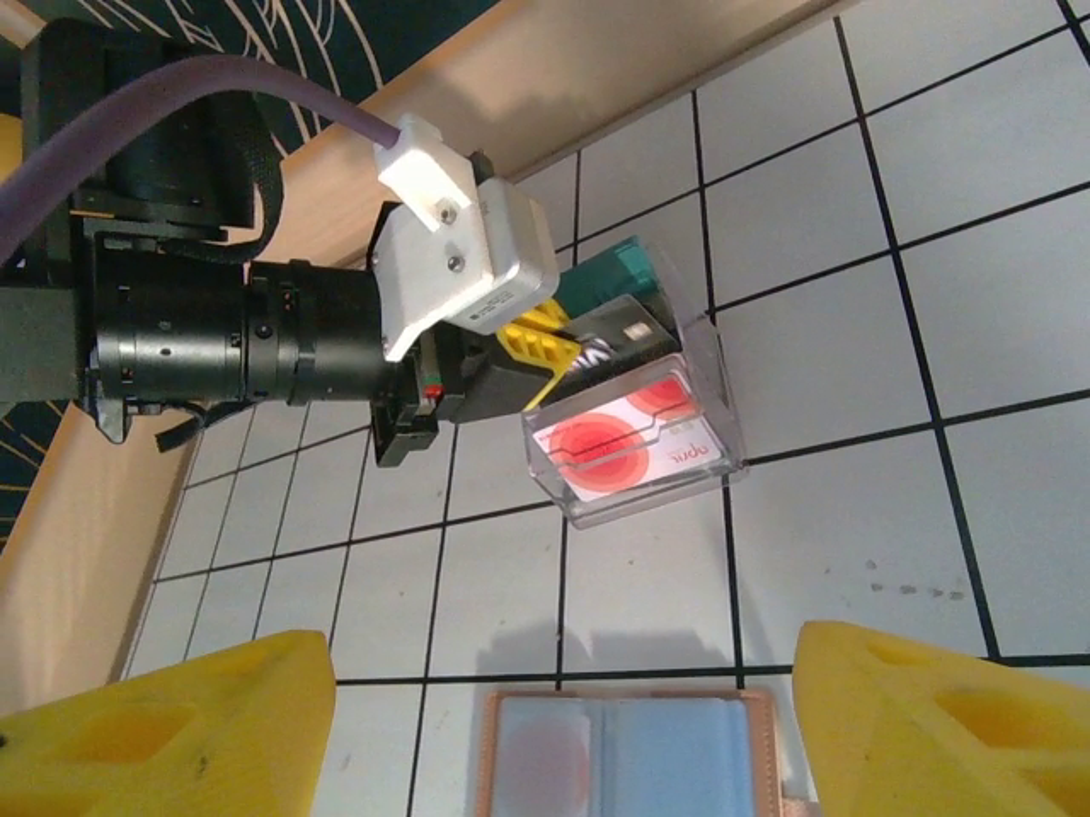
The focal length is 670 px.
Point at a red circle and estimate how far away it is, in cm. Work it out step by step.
Location: (591, 438)
Endpoints: (550, 452), (646, 452)
Size in pixels = 646 - 550 = 96 px
True size ≈ 5.1 cm
Depth = focal length * true size / size in pixels = 670 * 5.1 / 96 = 35.6 cm
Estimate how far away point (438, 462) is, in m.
0.486
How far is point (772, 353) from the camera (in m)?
0.359
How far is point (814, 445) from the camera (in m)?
0.325
